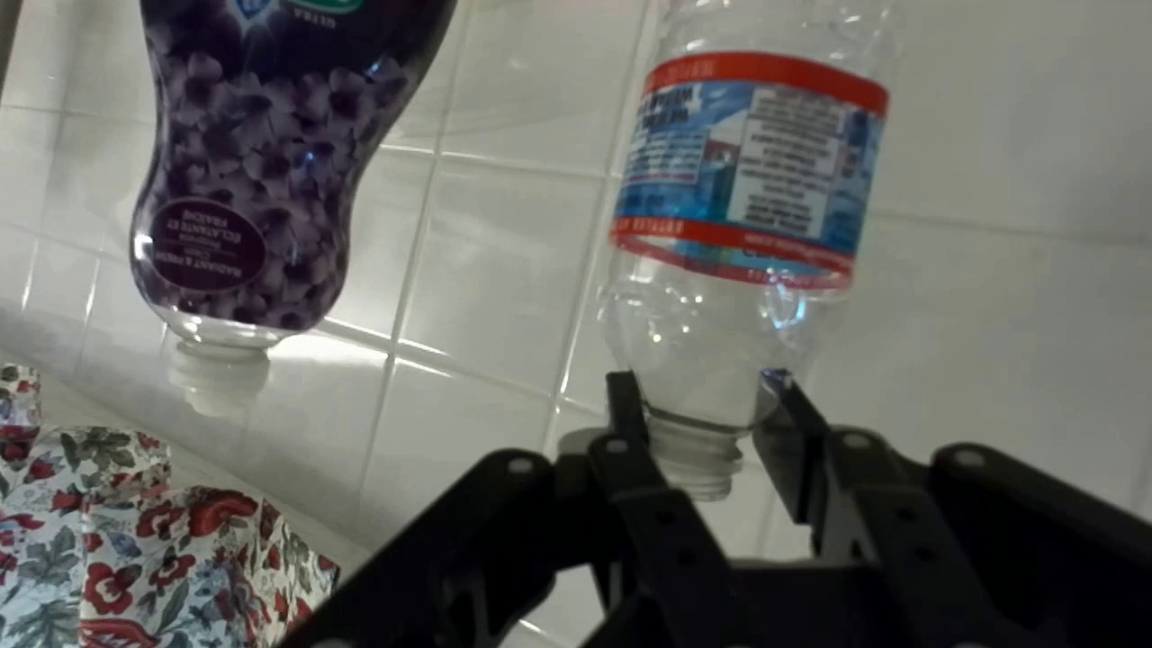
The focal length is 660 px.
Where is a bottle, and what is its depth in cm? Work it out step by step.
Position in the image: (742, 201)
Edge pixels: (615, 212), (854, 262)
Apparent size = √((854 - 615)² + (262 - 212)²) = 244 px
Real size ≈ 5.4 cm
Depth = focal length × real size / apparent size = 660 × 5.4 / 244 = 14.6 cm
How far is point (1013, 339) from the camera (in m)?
0.230
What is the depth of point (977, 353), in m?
0.235
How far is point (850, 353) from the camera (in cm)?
25.7
